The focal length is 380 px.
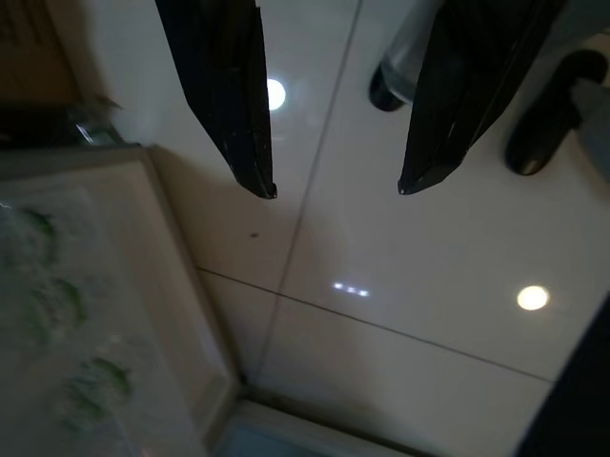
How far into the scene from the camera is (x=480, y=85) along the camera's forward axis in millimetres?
69

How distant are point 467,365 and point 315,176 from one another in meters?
0.39

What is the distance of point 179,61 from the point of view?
6.9 centimetres

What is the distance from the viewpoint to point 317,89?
0.51 metres

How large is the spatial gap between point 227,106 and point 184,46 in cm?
1.3

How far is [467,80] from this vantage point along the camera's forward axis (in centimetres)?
6.9

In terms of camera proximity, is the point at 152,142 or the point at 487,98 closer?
the point at 487,98

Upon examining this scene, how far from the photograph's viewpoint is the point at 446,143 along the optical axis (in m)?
0.08

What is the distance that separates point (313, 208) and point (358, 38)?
0.779ft

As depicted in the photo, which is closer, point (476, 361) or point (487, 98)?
point (487, 98)

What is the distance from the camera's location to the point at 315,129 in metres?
0.53

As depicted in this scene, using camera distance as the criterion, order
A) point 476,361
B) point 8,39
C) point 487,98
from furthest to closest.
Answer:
point 476,361, point 8,39, point 487,98

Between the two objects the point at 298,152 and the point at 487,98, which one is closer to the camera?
the point at 487,98

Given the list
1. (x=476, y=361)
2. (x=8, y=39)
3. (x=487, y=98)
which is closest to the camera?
(x=487, y=98)

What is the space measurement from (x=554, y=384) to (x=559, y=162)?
0.34 m

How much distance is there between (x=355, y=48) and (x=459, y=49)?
46.6 centimetres

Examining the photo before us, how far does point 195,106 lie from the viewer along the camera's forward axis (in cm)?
7.5

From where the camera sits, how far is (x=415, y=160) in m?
0.10

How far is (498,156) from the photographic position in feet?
1.65

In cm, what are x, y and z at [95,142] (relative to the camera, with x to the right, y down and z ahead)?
(-29.6, -13.2, 52.4)

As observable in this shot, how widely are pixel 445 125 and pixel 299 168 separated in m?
0.48

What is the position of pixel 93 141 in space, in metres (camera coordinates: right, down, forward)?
(-0.299, -0.133, 0.525)

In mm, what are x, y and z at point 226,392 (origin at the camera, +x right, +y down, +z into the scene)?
(-132, 257, 616)
